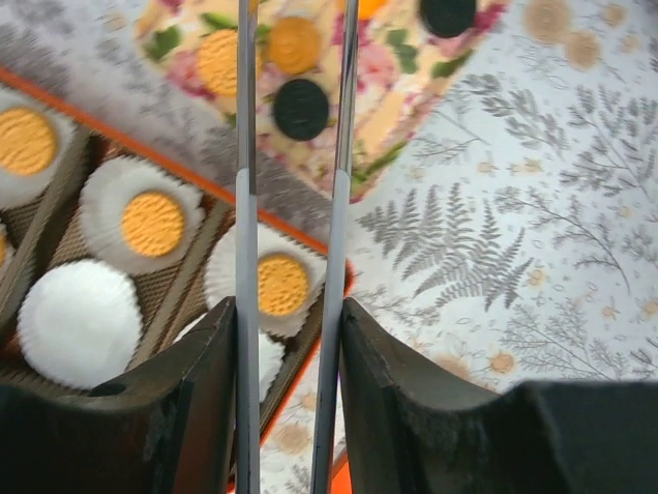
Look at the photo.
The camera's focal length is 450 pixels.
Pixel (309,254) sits 355 millimeters from the camera.
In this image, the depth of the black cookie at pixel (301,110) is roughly 338 millimeters.
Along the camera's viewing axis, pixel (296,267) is 352 millimeters out.
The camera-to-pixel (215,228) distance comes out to 318 millimeters.
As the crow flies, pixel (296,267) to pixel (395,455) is 289 millimeters.
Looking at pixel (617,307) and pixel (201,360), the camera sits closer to pixel (201,360).
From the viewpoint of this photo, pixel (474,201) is 387 millimeters away.
